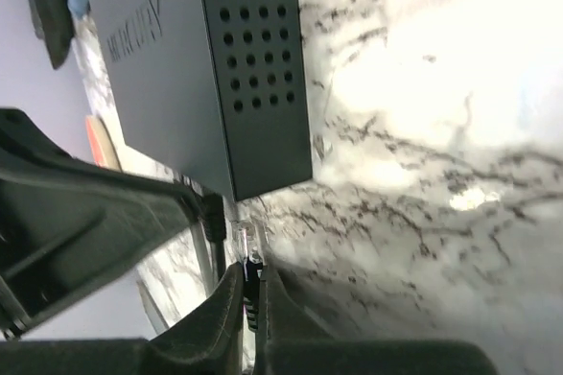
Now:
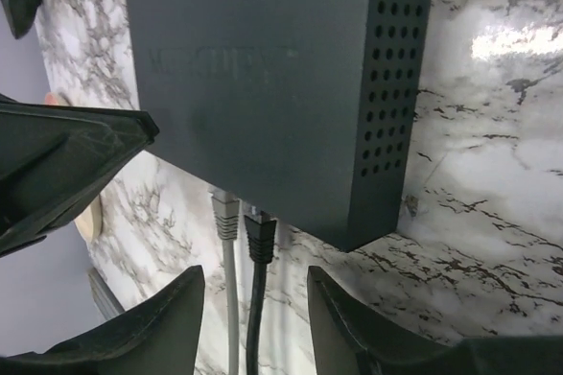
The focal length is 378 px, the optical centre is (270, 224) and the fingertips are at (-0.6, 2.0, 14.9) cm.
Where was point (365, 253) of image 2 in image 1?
[296, 214]
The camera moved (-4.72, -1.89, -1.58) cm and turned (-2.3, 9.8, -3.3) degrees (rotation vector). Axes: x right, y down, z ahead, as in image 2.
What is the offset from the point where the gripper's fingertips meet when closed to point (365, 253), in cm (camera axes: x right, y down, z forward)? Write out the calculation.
Same point in image 1: (296, 214)
Lens distortion: small
Without the rotation = (296, 214) rotated by (2.3, -9.8, 3.3) degrees = (232, 198)
Shift in x = 232 − 365 = -133 px
Pixels from centre = 232 − 270 = -38 px
Depth = (focal length × move right − pixels from centre × move ahead) / shift = (378 × (-4.72) − (-38) × (-1.58)) / (-133) = (-1784.16 − 60.04) / (-133) = -1844.2 / (-133) = 13.9 cm
Right of the camera = (x − centre x) × depth / focal length = (365 − 270) × 13.9 / 378 = 3.5 cm
Down from the camera = (y − centre y) × depth / focal length = (253 − 224) × 13.9 / 378 = 1.1 cm
Offset = (right, down, depth) − fingertips = (3.5, 1.1, 13.9) − (-0.6, 2.0, 14.9) = (4.1, -0.9, -1.0) cm
Is that point where the fingertips would close? maybe
